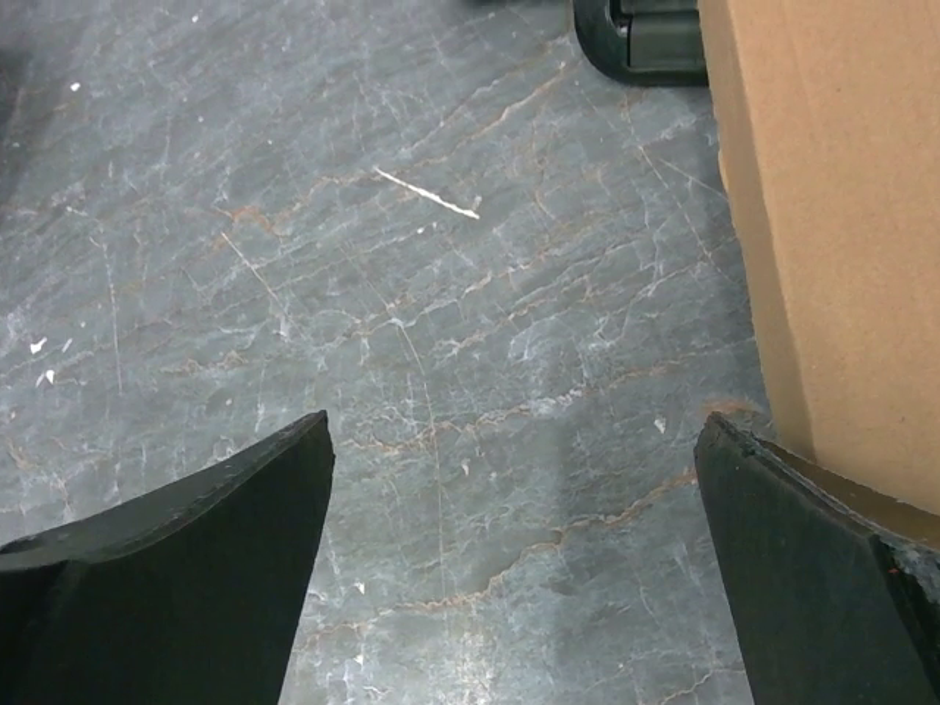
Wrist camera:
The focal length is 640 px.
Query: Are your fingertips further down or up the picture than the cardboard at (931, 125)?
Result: down
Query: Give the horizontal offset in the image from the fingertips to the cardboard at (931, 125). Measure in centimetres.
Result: right by 9.4
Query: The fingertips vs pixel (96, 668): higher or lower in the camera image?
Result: higher
